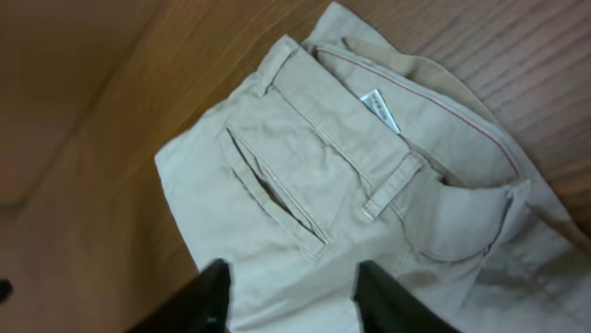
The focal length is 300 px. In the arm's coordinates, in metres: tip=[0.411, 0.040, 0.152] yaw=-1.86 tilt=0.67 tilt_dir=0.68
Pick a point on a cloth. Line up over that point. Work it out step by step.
Cloth: at (307, 192)
Spot straight below the gripper: (401, 203)
Error right in the picture: about -0.072 m
Error up in the picture: about 0.003 m
Picture right, in the arm's axes = (cos(yaw), sin(yaw)) = (cos(-1.86), sin(-1.86)) = (-0.285, -0.958)
Picture up, in the arm's axes = (-sin(yaw), cos(yaw)) = (0.958, -0.285)
Move = error right * picture right + error up * picture up = -0.072 * (-0.285, -0.958) + 0.003 * (0.958, -0.285) = (0.023, 0.068) m
Target = tip + move = (0.411, 0.040) + (0.023, 0.068) = (0.434, 0.108) m
Length of the move = sqrt(0.023^2 + 0.068^2) = 0.072 m
Lined up before the move (within 0.02 m)? 0.072 >= 0.02, so no
